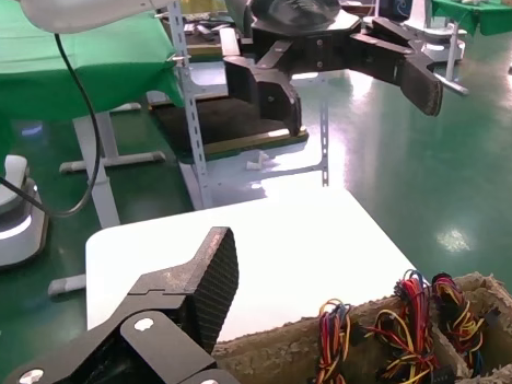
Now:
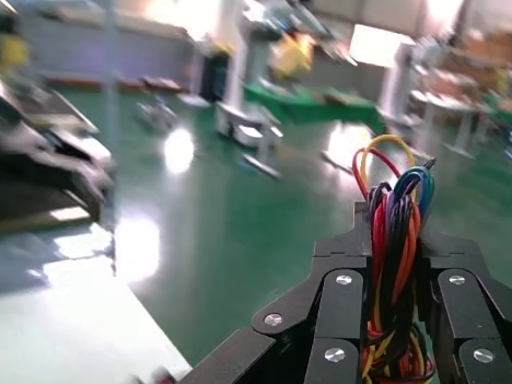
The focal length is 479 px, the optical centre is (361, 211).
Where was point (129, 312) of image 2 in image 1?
[358, 218]
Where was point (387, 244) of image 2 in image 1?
moved
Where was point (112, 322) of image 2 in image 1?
[344, 226]
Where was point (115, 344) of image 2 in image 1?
[351, 246]
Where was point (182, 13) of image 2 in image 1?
out of view
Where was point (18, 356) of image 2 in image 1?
[275, 250]
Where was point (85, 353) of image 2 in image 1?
[328, 252]
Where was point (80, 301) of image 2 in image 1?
[315, 207]
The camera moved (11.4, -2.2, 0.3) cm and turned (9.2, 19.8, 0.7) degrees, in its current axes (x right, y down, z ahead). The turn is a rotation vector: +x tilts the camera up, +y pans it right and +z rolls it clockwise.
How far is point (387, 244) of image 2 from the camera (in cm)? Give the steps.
In image 1: it moved, so can't triangulate
Depth by eye ≈ 13.8 cm
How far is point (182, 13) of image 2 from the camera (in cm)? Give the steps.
In image 1: out of view, so can't triangulate
Depth by eye ≈ 407.3 cm
